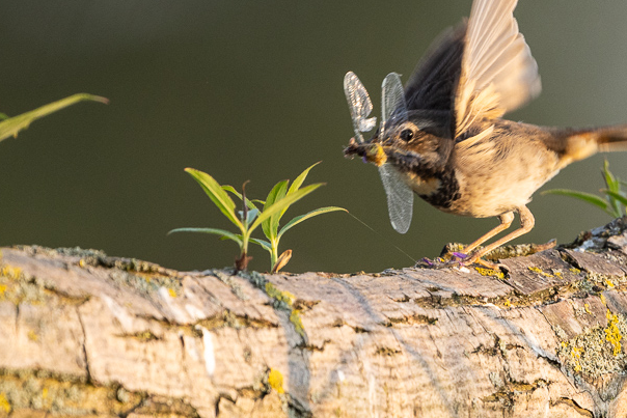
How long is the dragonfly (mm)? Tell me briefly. 70 mm or so.
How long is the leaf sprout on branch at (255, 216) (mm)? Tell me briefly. 60 mm or so.
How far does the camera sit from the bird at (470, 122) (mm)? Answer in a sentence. It's about 391 mm away.
